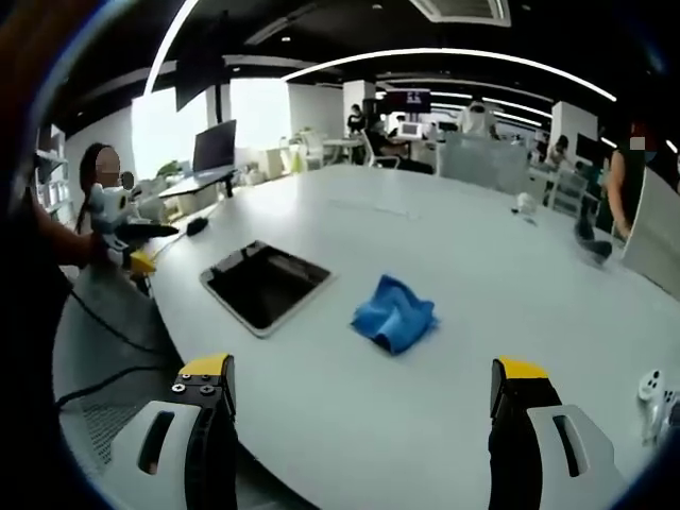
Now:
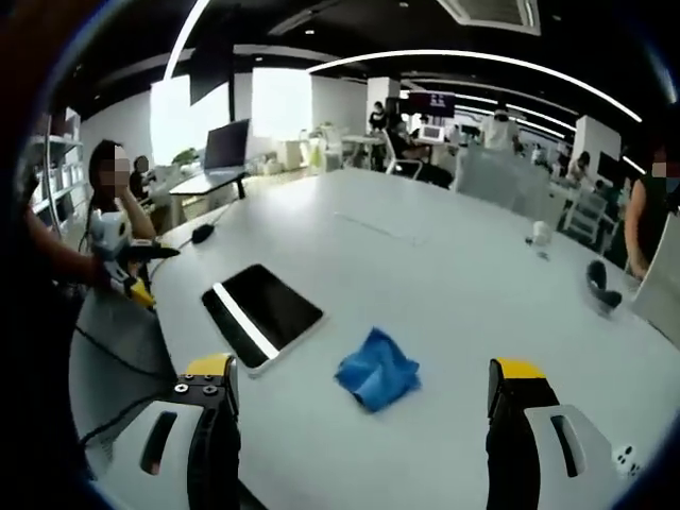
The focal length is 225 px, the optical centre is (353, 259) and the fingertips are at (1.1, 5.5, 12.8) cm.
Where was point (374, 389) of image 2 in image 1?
[396, 327]
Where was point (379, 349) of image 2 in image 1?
[392, 294]
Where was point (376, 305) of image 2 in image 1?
[381, 263]
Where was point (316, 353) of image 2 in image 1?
[327, 307]
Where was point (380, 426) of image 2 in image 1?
[402, 368]
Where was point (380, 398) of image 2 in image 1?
[405, 336]
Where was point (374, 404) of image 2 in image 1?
[399, 341]
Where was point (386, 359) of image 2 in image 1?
[402, 302]
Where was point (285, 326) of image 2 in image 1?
[291, 289]
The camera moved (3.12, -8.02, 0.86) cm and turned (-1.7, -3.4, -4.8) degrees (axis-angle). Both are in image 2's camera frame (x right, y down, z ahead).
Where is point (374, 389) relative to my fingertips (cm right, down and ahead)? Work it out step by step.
Match in image 1: (396, 327)
Lens distortion: too large to triangulate
Estimated depth ≈ 24.1 cm
Right of the camera ≈ 2.6 cm
Down from the camera ≈ 15.9 cm
Offset = (right, down, depth) - fingertips = (2.6, 15.9, 24.1) - (1.1, 5.5, 12.8) = (1.5, 10.4, 11.3) cm
If I closed now, would that point be between the fingertips? no
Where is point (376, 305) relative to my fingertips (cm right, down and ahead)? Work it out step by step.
Match in image 1: (381, 263)
Lens distortion: small
Without the rotation = (381, 263) rotated by (1.7, 3.4, 4.8) degrees = (394, 259)
Parallax in y = 259 - 305 = -46 px
Pixels from centre = 259 - 259 = 0 px
Depth = (focal length · move down - pixels from centre · move ahead) / parallax = (225 · (-8.02) - 0 · 0.86) / (-46) = (-1804.5 - 0) / (-46) = -1804.5 / (-46) = 39.2 cm
Right of the camera = (x - centre x) · depth / focal length = (376 - 353) · 39.2 / 225 = 4.0 cm
Down from the camera = (y - centre y) · depth / focal length = (305 - 259) · 39.2 / 225 = 8.0 cm
Offset = (right, down, depth) - fingertips = (4.0, 8.0, 39.2) - (1.1, 5.5, 12.8) = (2.9, 2.5, 26.4) cm
If I closed now, would that point be between the fingertips? no
